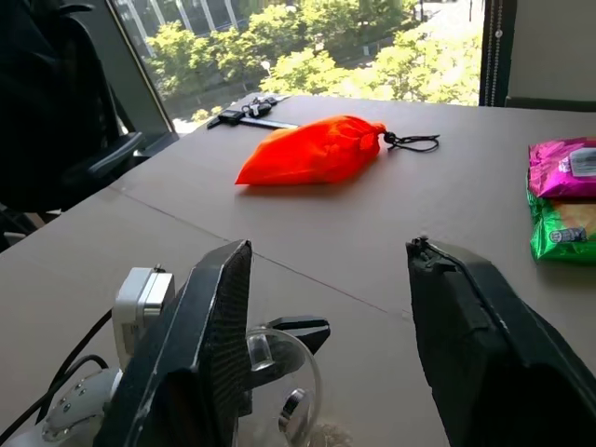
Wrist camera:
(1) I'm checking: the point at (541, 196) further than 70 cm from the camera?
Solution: No.
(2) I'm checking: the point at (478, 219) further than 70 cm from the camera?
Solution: No.
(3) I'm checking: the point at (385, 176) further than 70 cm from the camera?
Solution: No.
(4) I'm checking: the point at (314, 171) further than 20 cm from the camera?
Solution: Yes.
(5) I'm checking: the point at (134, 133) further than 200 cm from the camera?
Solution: No.
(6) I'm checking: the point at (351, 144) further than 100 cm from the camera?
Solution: No.
